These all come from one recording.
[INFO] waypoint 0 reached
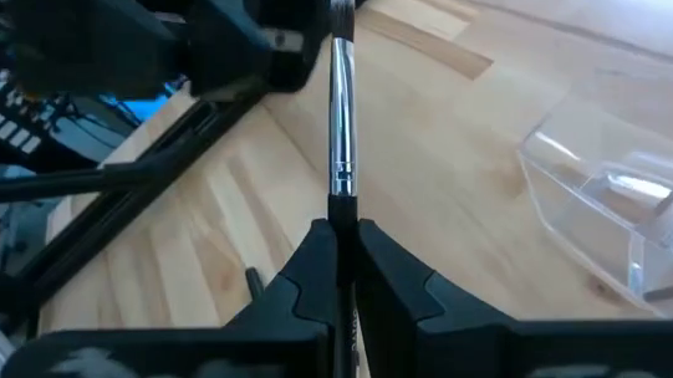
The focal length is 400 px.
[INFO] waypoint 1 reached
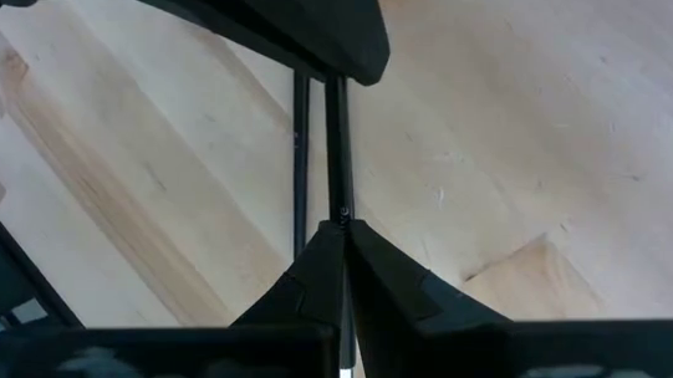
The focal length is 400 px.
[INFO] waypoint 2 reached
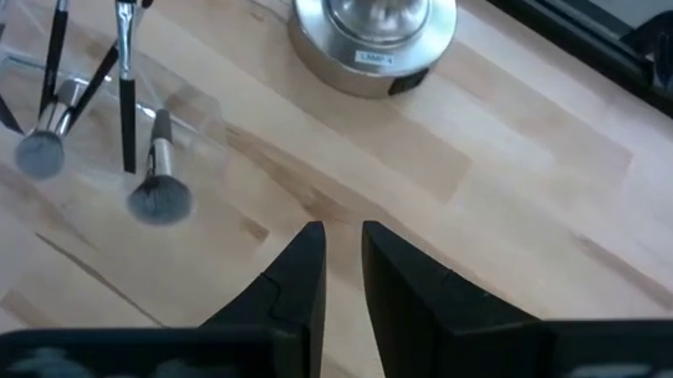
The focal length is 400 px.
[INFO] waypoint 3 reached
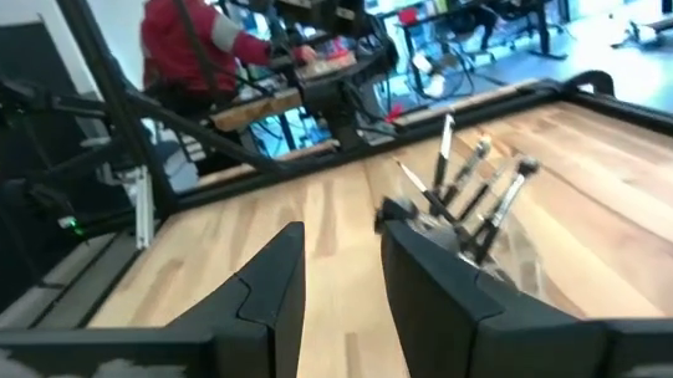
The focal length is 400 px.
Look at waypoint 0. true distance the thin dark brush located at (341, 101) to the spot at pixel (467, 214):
7.6 inches.
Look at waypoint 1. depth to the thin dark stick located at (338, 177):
4.2 inches.
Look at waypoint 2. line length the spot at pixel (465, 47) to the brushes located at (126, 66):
10.5 inches.
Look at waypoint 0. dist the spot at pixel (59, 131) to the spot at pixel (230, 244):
57.0 inches.
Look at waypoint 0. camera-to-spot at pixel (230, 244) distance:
14.7 inches.
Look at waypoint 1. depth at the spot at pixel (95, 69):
7.1 inches.
